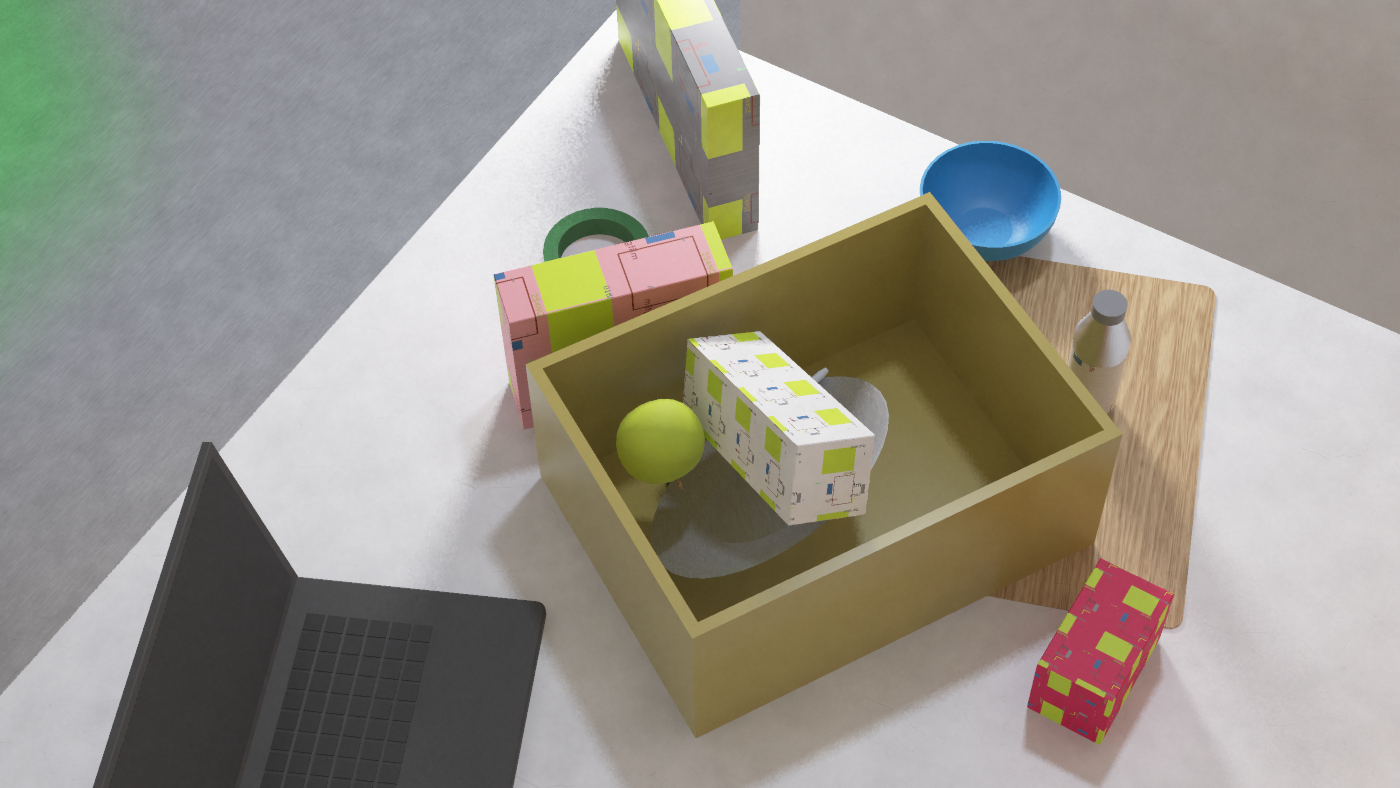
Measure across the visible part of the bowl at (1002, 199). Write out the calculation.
Physical size ≈ 12.7 cm
Edges: (952, 148), (1041, 239)
Size in the image = √((1041 − 952)² + (239 − 148)²) = 127 px
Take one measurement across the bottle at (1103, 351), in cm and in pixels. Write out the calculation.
Physical size ≈ 4.8 cm
Edges: (1072, 344), (1126, 357)
Size in the image = √((1126 − 1072)² + (357 − 344)²) = 56 px
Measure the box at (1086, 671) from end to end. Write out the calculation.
Physical size ≈ 13.9 cm
Edges: (1058, 723), (1139, 577)
Size in the image = √((1139 − 1058)² + (723 − 577)²) = 167 px
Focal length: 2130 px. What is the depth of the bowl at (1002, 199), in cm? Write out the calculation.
Distance = focal length × physical size ÷ size in the image = 2130 × 12.7 ÷ 127 = 213.0 cm
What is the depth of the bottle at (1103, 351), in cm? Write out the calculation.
Distance = focal length × physical size ÷ size in the image = 2130 × 4.8 ÷ 56 = 182.6 cm
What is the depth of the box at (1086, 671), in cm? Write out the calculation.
Distance = focal length × physical size ÷ size in the image = 2130 × 13.9 ÷ 167 = 177.3 cm
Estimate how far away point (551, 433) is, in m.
1.81
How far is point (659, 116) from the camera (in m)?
2.16
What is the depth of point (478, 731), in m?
1.77
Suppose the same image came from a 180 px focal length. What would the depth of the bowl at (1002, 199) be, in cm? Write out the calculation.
Distance = focal length × physical size ÷ size in the image = 180 × 12.7 ÷ 127 = 18.0 cm
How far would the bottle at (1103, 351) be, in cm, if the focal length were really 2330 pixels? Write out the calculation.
Distance = focal length × physical size ÷ size in the image = 2330 × 4.8 ÷ 56 = 199.7 cm
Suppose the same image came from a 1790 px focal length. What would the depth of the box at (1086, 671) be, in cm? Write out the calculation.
Distance = focal length × physical size ÷ size in the image = 1790 × 13.9 ÷ 167 = 149.0 cm
